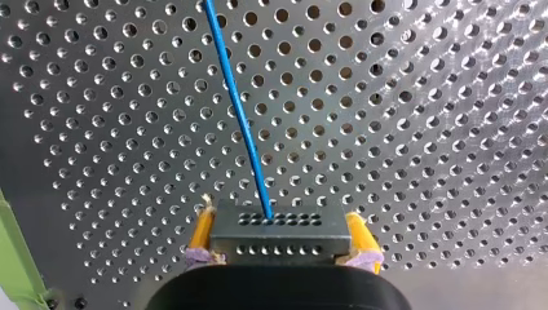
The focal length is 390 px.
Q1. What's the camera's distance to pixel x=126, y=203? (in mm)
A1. 318 millimetres

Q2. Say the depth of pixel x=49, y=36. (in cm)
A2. 26.1 centimetres

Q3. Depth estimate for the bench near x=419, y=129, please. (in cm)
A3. 28.0 centimetres

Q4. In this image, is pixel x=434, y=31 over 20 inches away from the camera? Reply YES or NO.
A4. NO

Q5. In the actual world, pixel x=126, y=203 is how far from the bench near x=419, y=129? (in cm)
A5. 23.5 centimetres

